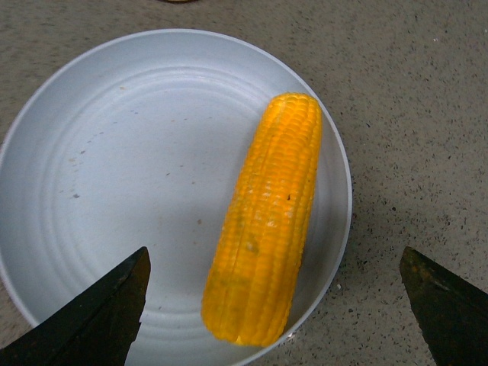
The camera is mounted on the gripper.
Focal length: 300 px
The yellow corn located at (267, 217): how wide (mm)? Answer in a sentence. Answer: That'd be about 48 mm.
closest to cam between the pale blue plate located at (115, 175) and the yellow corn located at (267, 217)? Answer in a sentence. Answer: It's the yellow corn.
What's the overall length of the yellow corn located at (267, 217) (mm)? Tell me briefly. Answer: Best guess, 149 mm.
